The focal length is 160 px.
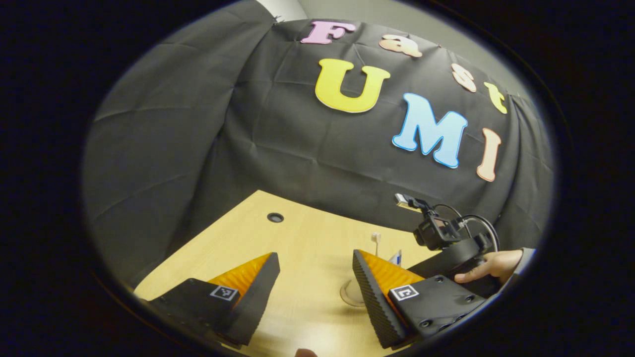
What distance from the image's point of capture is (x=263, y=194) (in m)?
0.73

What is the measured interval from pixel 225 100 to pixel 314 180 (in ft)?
2.54

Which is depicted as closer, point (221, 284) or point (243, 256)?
point (221, 284)

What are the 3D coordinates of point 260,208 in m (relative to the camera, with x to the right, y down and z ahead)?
(-0.231, 0.122, 0.608)

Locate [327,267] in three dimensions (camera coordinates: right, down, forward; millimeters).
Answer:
(27, 279, 395)

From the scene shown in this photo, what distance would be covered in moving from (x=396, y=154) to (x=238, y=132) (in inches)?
34.58

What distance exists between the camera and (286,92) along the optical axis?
2.411 feet

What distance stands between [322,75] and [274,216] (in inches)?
33.84

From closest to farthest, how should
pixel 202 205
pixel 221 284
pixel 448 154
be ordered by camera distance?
1. pixel 221 284
2. pixel 448 154
3. pixel 202 205

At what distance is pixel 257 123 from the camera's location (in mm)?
782

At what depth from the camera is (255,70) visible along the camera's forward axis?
704mm

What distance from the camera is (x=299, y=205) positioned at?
73.6 cm

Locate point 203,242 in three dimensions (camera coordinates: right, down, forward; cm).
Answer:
(-32.4, 19.4, 33.4)

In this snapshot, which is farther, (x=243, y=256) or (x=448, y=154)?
(x=448, y=154)

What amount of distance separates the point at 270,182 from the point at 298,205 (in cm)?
23.4

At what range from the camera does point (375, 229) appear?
684 mm

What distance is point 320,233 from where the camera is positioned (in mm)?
564

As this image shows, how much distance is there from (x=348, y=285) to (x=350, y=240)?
0.25m

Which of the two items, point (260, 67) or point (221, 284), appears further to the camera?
point (260, 67)

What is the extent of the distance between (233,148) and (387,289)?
978 mm

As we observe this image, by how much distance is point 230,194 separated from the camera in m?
0.90

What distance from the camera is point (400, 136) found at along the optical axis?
696mm

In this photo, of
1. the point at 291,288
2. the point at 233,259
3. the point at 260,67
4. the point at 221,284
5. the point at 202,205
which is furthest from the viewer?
the point at 202,205
